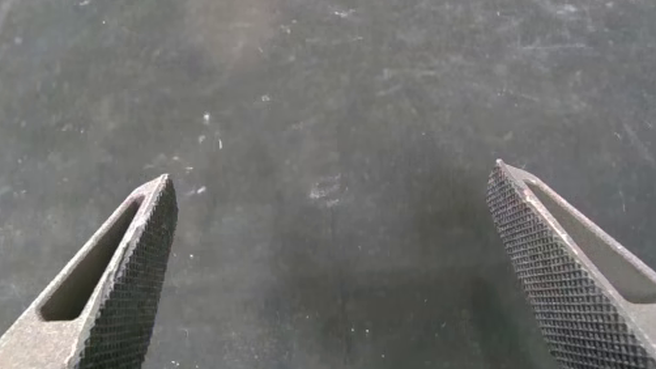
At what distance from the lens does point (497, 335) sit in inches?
7.85

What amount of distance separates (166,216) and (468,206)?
0.564 ft

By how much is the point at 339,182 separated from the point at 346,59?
98 mm

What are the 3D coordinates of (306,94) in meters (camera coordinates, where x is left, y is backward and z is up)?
(0.015, -0.277, 0.058)

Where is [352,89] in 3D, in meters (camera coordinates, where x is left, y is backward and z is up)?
(-0.015, -0.279, 0.061)

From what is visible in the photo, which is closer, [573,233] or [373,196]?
[573,233]

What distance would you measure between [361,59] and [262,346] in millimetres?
195

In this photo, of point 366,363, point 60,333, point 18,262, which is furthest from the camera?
point 18,262

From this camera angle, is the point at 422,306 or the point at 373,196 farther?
the point at 373,196

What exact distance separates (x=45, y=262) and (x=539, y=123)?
296mm

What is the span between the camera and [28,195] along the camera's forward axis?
243 millimetres

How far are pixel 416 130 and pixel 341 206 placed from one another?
6.9 cm

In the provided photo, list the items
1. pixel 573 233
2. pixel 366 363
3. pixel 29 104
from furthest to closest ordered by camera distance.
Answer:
pixel 29 104 → pixel 366 363 → pixel 573 233

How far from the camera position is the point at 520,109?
267 mm

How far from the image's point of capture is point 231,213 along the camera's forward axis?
0.233 m

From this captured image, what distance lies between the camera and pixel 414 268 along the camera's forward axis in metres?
0.216

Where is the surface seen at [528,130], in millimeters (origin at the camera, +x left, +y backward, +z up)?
(-118, -259, 32)

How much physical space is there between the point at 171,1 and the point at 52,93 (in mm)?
117

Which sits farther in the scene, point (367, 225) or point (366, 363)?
point (367, 225)

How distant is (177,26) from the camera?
0.317m

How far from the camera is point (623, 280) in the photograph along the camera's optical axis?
8.4cm

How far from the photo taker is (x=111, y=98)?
0.281 metres

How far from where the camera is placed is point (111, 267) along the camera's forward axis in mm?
81
